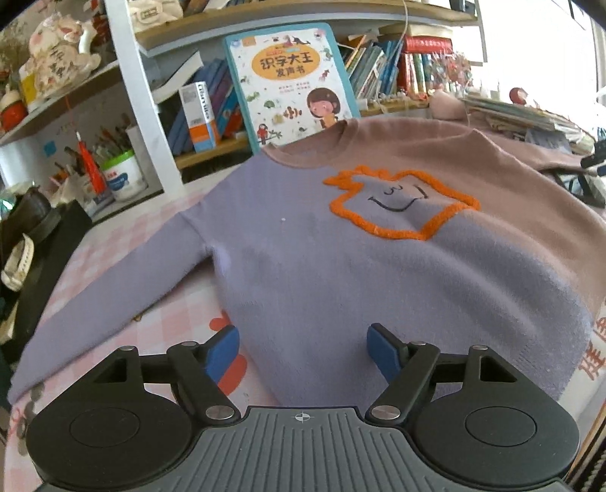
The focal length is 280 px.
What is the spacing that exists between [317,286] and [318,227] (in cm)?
7.7

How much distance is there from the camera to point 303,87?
490mm

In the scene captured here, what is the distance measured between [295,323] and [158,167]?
441 mm

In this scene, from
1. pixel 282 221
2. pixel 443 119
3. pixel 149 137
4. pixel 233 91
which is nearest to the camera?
pixel 282 221

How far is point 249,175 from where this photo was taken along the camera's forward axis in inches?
14.03

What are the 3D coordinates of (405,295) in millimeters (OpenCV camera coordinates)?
(65, 22, 174)

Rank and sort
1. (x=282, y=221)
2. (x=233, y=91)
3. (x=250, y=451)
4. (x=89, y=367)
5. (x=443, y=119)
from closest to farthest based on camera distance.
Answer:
(x=250, y=451) → (x=89, y=367) → (x=282, y=221) → (x=233, y=91) → (x=443, y=119)

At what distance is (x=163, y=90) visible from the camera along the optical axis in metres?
0.415

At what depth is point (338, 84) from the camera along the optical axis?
506 mm

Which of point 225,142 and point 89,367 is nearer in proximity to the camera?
point 89,367

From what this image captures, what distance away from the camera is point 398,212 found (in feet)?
0.818

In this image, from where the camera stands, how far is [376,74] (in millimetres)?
584

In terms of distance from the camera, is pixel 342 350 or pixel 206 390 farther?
pixel 342 350

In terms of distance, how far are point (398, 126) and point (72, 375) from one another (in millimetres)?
490

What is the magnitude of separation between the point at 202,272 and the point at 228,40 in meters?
0.481

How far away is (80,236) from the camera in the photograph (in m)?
0.417

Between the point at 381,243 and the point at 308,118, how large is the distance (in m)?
0.398

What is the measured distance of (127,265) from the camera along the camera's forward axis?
0.248m

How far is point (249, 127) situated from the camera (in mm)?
488

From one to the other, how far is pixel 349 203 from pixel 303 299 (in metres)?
0.131

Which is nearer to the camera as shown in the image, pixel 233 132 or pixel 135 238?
pixel 135 238

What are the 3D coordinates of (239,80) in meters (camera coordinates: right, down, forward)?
(-0.122, -0.345, 0.454)

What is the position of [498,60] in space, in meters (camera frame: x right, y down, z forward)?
(0.600, -0.618, 0.549)
